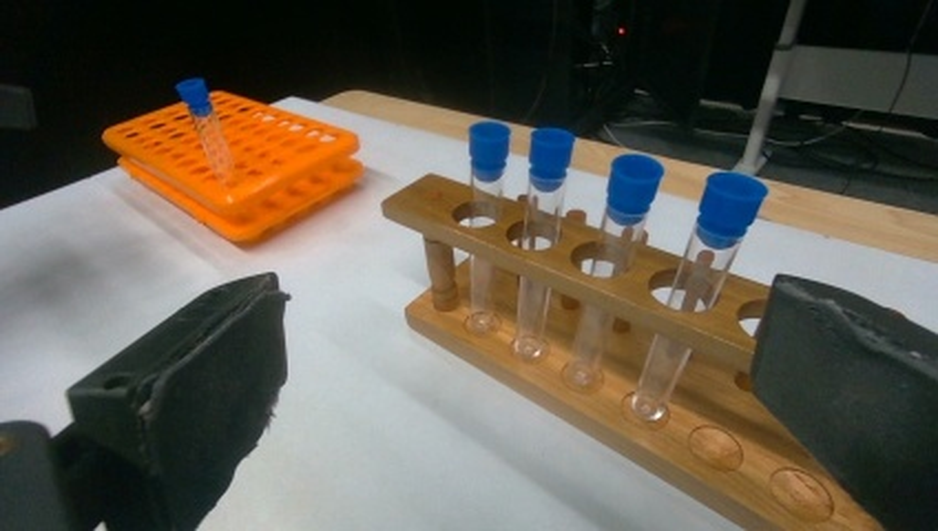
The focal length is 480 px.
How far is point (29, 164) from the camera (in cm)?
86.3
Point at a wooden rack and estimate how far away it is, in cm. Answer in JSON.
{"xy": [722, 450], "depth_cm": 19.1}
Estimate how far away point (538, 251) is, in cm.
18.7
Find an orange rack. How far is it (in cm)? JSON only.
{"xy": [297, 167], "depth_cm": 35.5}
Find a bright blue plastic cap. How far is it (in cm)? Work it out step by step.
Pixel: (636, 173)
Edges: (617, 222), (642, 156)
Span in the image = √((642 − 617)² + (222 − 156)²) = 71 px
Physical span ≈ 2.2 cm
Depth = focal length × physical span ÷ span in the image = 480 × 2.2 ÷ 71 = 14.9 cm
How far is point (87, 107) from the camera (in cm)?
92.8
